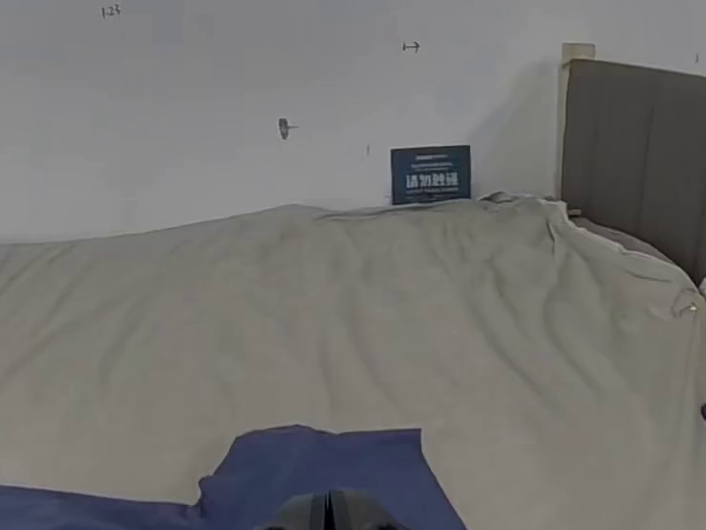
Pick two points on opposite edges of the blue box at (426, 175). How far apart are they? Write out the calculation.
True size: about 17.7 cm
Edge pixels: (391, 177), (470, 173)
Size in the image = sqrt((470 - 391)^2 + (177 - 173)^2) = 79 px
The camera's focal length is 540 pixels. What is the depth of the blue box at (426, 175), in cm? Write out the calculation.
Distance from the camera = focal length * true size / size in the image = 540 * 17.7 / 79 = 121.0 cm
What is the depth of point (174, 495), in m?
0.426
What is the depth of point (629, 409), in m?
0.471
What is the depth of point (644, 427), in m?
0.447
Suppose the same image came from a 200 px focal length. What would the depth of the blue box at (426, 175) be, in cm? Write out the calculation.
Distance from the camera = focal length * true size / size in the image = 200 * 17.7 / 79 = 44.8 cm
